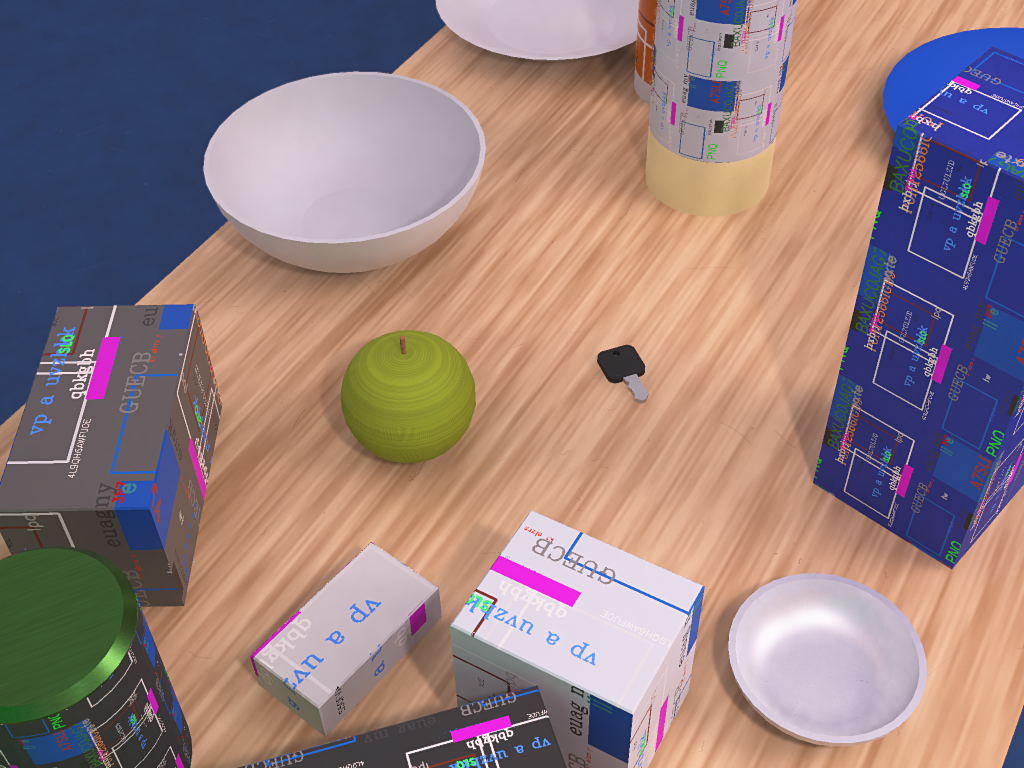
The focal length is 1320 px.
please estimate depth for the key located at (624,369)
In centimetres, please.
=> 69.6 centimetres
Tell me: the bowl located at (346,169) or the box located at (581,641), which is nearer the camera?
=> the box
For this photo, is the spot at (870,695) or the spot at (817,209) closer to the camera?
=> the spot at (870,695)
